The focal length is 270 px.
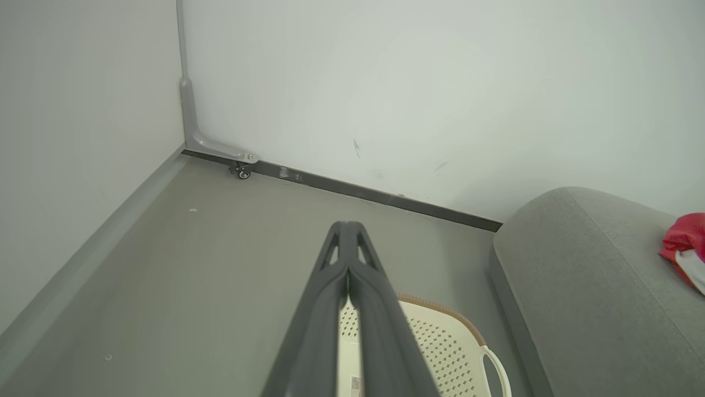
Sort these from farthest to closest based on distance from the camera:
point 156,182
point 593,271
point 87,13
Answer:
point 156,182
point 593,271
point 87,13

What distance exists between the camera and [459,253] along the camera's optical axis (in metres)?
0.826

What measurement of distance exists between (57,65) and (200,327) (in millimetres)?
490

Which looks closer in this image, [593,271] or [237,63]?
[593,271]

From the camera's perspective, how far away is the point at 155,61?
1.893ft

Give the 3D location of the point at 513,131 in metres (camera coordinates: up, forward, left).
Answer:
(0.171, 0.750, -0.453)

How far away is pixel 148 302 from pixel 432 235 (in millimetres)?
743

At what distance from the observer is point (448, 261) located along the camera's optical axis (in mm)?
790

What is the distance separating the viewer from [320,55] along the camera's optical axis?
66.7 cm

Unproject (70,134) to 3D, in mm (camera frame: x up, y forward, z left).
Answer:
(96, 425, 469)

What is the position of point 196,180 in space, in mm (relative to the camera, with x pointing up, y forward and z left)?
(36, 791, 458)

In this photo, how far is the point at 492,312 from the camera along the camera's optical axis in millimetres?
691

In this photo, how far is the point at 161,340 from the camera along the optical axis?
0.473 m

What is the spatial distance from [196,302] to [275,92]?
0.541m

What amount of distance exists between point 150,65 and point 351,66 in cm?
45.2

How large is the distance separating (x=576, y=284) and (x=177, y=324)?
744 millimetres

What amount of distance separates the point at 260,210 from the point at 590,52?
92.3 centimetres

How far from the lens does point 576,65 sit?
63.0 cm

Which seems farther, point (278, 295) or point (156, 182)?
point (156, 182)

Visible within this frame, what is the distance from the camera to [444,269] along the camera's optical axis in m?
0.763

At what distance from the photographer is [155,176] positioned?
26.96 inches

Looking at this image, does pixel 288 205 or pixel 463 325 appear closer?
pixel 463 325

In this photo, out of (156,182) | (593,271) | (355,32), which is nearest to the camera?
(593,271)
